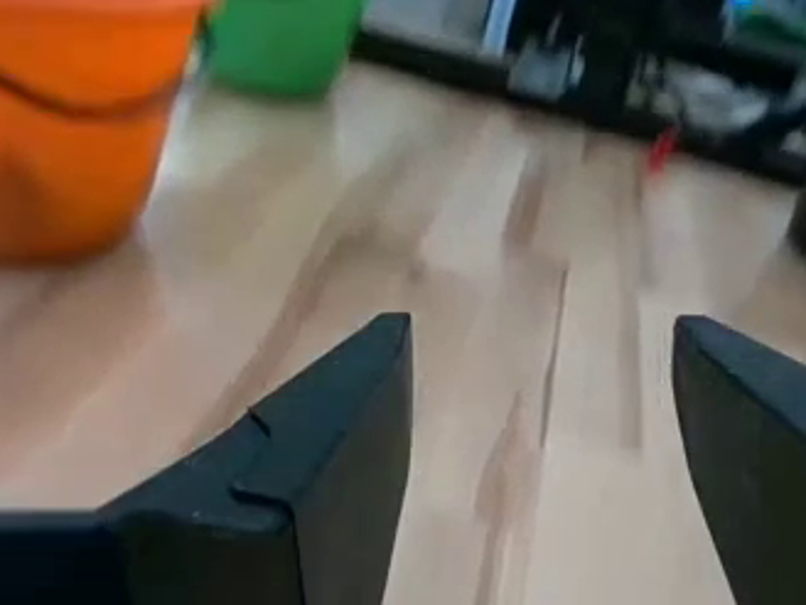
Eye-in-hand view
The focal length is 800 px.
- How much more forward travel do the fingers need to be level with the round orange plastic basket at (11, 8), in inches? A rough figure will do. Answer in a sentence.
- For the fingertips to be even with the round orange plastic basket at (11, 8), the arm must advance 7 in.
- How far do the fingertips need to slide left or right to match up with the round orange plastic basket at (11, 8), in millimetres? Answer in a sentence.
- Lining my fingers up with the round orange plastic basket at (11, 8) takes a sideways move of 174 mm to the left.
